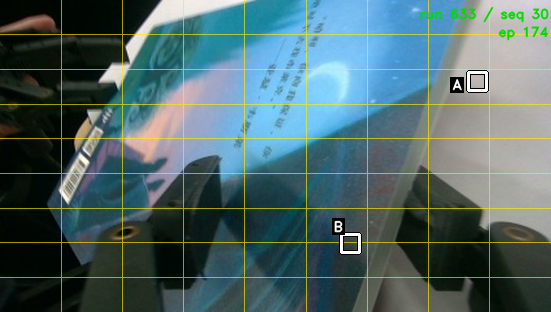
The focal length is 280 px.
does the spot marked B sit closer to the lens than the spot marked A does Yes
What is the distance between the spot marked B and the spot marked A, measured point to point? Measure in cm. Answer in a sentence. A straight line from the spot marked B to the spot marked A would be 10.4 cm long.
